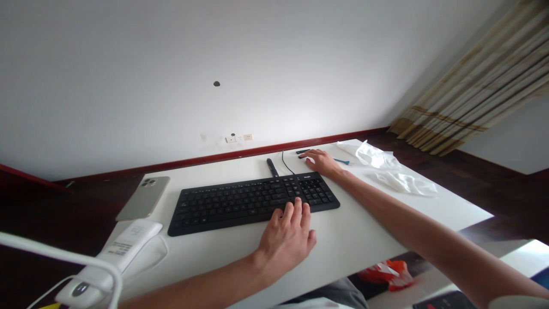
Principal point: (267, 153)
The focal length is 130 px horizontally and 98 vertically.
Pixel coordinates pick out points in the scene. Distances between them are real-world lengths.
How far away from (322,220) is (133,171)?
5.333 ft

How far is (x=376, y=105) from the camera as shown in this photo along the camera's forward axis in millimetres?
1406

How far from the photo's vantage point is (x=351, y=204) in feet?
1.159

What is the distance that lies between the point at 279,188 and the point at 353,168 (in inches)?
11.55

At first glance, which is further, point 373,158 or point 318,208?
point 373,158

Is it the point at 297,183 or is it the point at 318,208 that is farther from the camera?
the point at 297,183

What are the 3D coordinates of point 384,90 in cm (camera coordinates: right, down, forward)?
(115.8, -83.0, 131.1)

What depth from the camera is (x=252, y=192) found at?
0.379 m

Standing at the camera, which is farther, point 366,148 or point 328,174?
point 366,148

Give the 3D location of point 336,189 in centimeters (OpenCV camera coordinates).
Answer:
(19.9, 13.7, 38.4)

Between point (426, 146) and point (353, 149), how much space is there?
6.262 feet

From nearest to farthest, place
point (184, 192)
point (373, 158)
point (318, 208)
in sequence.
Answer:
point (318, 208) → point (184, 192) → point (373, 158)

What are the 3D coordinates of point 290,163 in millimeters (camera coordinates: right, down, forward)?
(86, 46, 492)

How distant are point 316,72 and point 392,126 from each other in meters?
1.479

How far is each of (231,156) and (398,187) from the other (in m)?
1.555

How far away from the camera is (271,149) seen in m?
1.656

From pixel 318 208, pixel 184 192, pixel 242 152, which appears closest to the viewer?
pixel 318 208

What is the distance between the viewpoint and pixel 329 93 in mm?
1291

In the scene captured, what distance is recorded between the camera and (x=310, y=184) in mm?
401

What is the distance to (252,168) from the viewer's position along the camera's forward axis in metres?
0.484

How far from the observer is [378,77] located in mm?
1235

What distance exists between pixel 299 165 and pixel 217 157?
136.0 centimetres

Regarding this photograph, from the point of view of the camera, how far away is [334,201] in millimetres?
356
